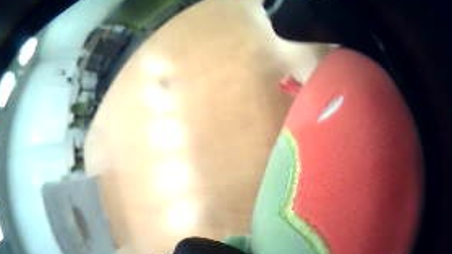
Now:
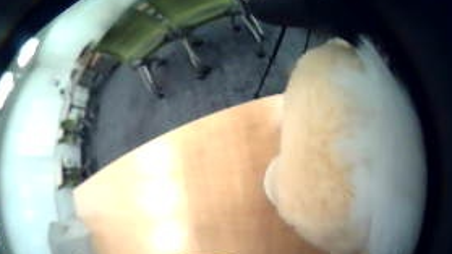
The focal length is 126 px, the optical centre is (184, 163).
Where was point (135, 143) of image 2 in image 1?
hidden
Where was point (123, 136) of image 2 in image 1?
hidden
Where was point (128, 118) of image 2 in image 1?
hidden
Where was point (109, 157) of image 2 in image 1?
hidden
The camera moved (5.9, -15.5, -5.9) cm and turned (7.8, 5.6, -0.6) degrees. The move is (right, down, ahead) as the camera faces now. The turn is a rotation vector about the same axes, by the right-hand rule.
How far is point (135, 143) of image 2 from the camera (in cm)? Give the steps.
Same point in image 1: hidden, so can't triangulate
Depth by eye ≈ 125.2 cm
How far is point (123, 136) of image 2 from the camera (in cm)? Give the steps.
Same point in image 1: hidden, so can't triangulate
Depth by eye ≈ 139.2 cm
